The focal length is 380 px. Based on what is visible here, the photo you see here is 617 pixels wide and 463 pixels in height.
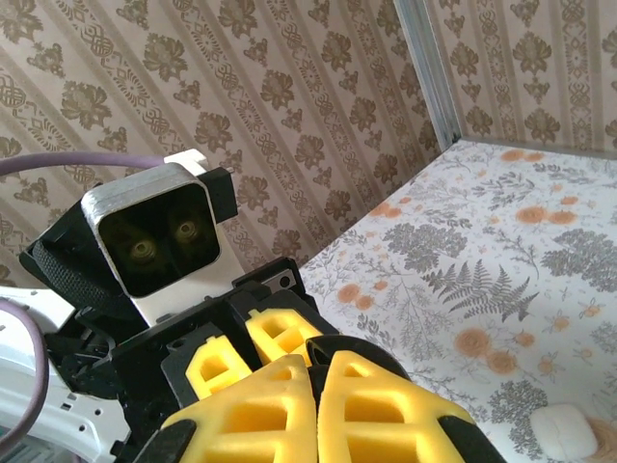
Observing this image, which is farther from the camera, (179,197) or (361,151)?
(361,151)

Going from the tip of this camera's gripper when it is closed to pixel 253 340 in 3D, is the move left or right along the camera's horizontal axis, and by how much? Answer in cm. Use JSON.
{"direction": "left", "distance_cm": 2.4}

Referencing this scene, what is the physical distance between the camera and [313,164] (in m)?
0.771

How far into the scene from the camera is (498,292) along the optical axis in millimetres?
492

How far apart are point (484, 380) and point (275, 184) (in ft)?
1.624

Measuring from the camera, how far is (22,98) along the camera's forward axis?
529 millimetres

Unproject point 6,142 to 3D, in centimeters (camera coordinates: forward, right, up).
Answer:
(53.6, -44.0, 12.8)

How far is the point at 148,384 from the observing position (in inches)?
6.20

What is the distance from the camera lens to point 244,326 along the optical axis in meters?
0.157

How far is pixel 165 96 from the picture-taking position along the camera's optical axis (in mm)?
611

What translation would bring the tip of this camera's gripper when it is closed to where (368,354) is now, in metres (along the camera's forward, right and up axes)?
(0.015, 0.015, 0.000)

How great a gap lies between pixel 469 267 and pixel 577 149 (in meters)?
0.326

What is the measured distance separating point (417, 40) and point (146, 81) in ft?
1.765

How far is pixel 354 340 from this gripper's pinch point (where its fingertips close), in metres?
0.025

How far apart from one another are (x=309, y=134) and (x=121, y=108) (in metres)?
0.336

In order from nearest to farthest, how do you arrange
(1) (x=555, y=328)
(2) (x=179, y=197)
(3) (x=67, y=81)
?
(2) (x=179, y=197) → (1) (x=555, y=328) → (3) (x=67, y=81)

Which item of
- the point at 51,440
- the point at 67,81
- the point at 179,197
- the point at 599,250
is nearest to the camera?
the point at 179,197

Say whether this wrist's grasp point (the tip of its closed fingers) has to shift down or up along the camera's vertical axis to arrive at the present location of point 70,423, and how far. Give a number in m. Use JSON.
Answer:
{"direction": "down", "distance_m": 0.153}

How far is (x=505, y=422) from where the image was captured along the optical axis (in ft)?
1.229

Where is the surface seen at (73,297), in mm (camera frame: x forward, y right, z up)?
(207, -132, -37)

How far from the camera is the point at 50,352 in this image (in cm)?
26.6

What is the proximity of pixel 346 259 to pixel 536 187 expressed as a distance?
0.337 meters

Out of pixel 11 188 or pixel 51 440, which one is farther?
pixel 11 188

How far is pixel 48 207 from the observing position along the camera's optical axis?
0.584 metres

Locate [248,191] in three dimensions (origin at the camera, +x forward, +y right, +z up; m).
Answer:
(0.726, -0.121, 0.076)

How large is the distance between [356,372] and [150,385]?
11.2 cm

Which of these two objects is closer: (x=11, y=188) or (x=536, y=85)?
(x=11, y=188)
